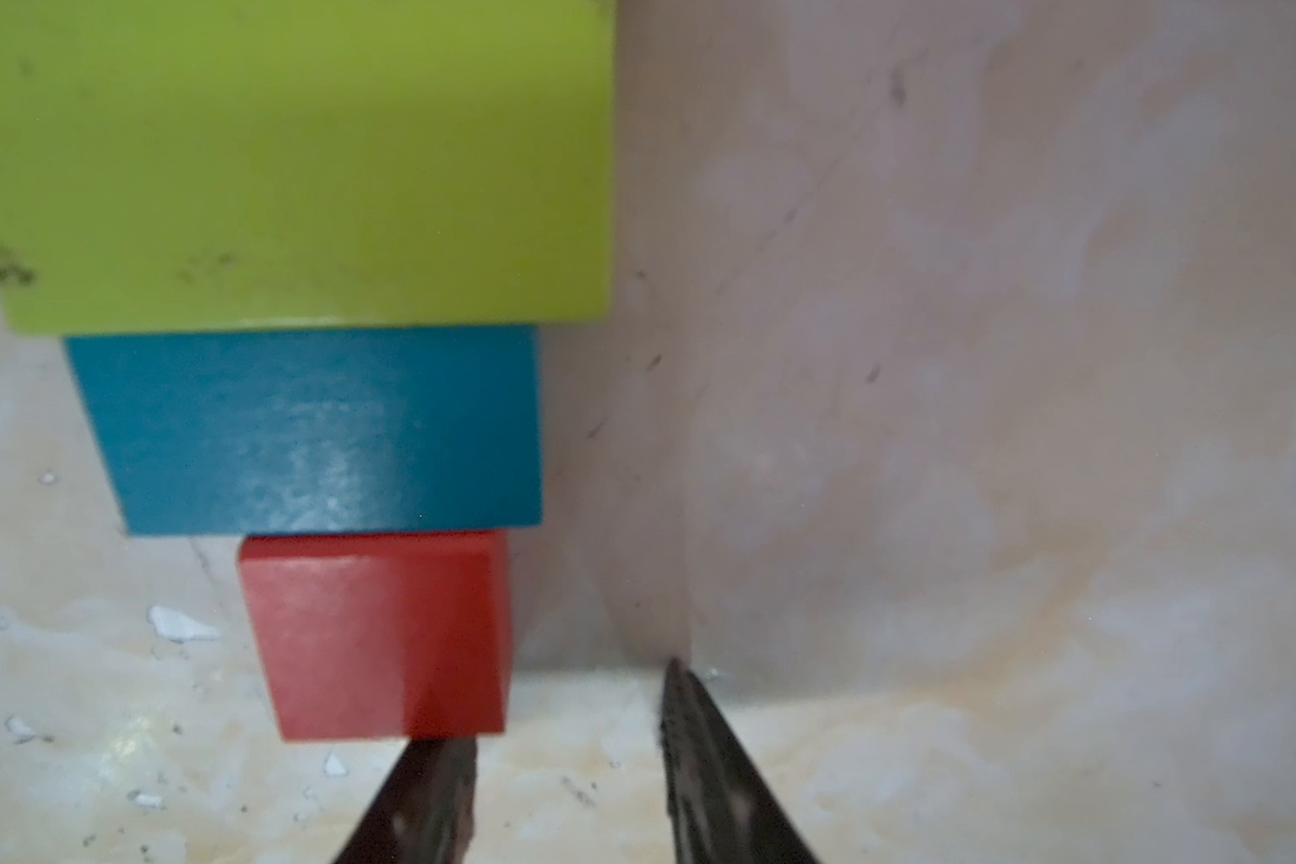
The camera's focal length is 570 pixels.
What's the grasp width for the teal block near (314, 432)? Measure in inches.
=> Roughly 0.9 inches.
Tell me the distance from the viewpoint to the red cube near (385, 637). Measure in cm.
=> Roughly 7.0 centimeters.
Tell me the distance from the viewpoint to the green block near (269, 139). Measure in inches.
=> Roughly 2.0 inches.
